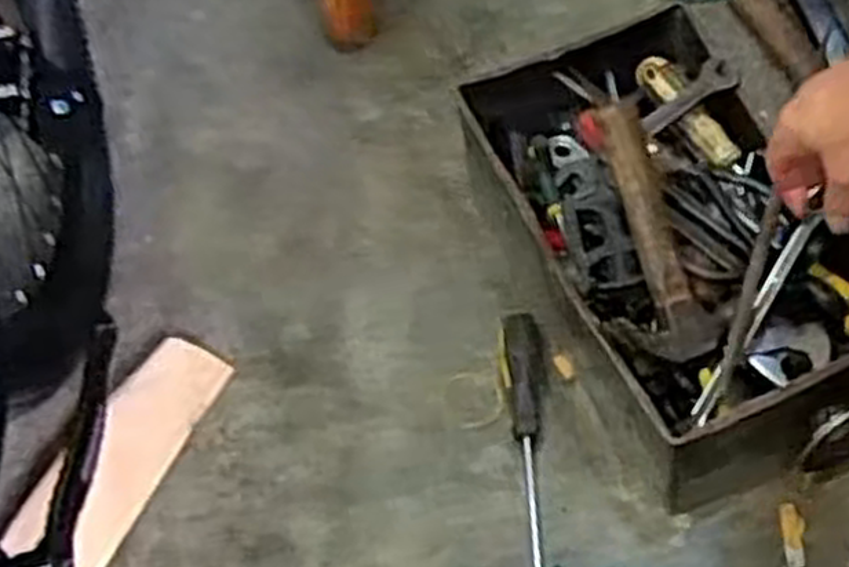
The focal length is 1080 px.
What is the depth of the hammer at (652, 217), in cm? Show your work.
Edge pixels: (595, 110), (696, 358)
Real size parallel to the image plane ~ 17.8 cm
Size in pixels = sqrt((696 - 595)**2 + (358 - 110)**2) = 268 px
Depth = focal length * real size / size in pixels = 1080 * 17.8 / 268 = 71.7 cm
